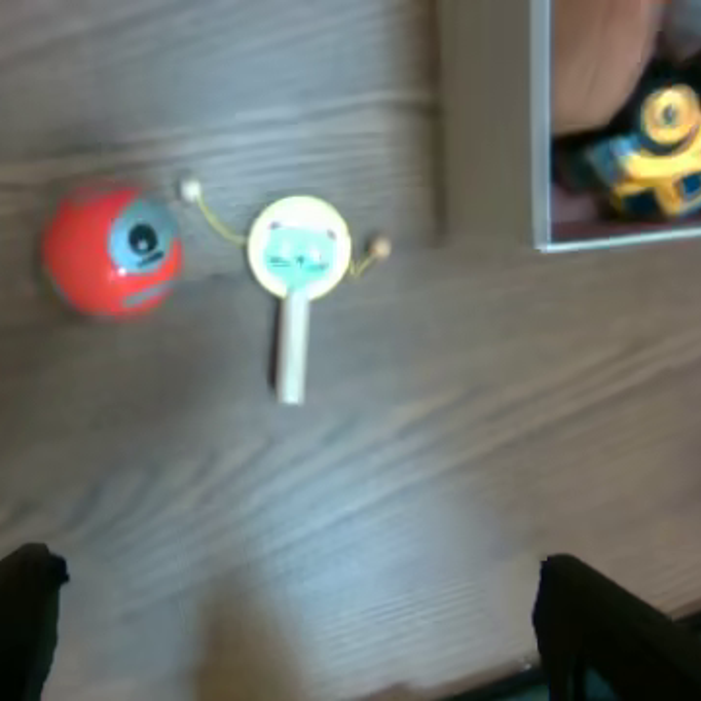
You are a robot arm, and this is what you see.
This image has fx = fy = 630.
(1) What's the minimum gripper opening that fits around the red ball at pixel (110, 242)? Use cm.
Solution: 5.6 centimetres
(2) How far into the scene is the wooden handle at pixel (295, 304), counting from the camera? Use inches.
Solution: 12.5 inches
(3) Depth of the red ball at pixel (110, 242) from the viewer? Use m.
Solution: 0.248 metres
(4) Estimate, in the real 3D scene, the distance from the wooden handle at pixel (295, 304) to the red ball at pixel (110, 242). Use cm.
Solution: 10.2 centimetres
